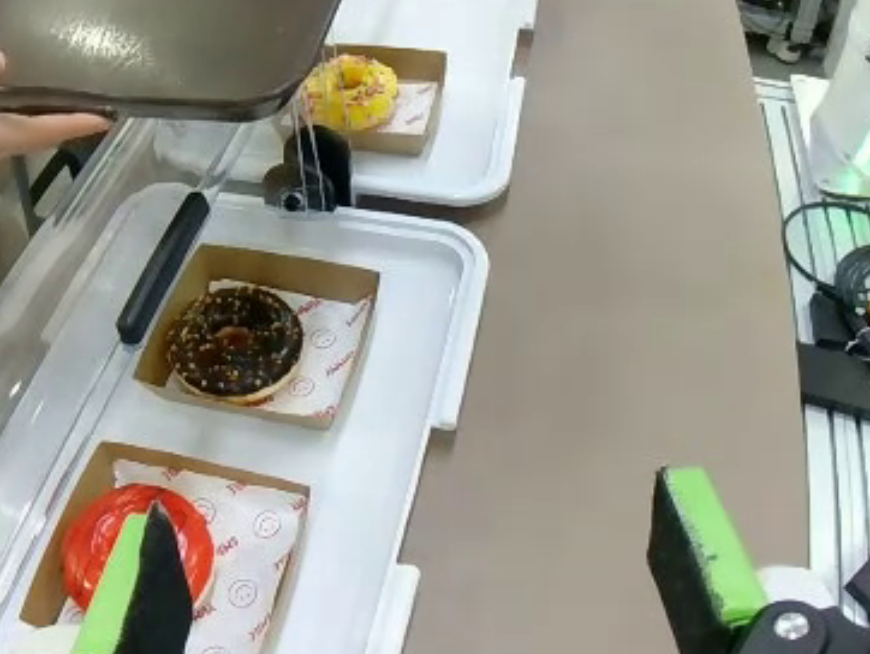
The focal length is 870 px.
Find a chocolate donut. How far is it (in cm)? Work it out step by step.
Pixel: (234, 347)
Edge pixels: (169, 345), (301, 345)
Apparent size = 301 − 169 = 132 px
Actual size ≈ 9.1 cm
Depth = focal length × actual size ÷ apparent size = 870 × 9.1 ÷ 132 = 60.0 cm
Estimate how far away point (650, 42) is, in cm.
87.5
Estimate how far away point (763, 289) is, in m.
0.632
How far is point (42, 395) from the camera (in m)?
0.391
